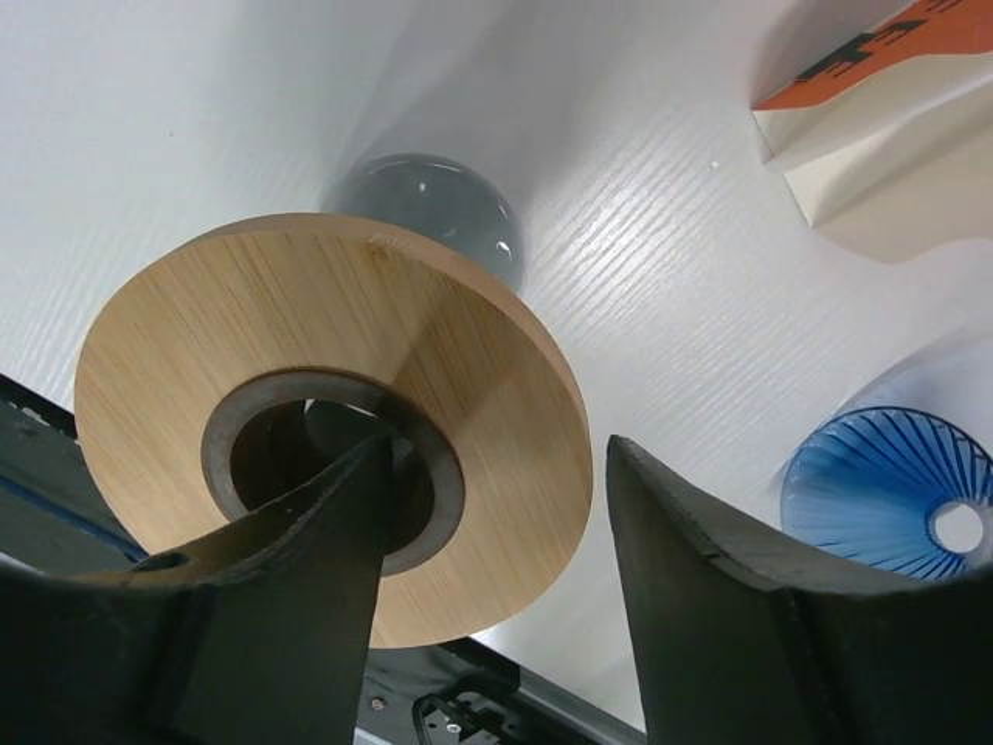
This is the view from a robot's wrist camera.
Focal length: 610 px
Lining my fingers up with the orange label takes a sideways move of 4.9 inches to the right.
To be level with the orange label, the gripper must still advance 4.1 inches.
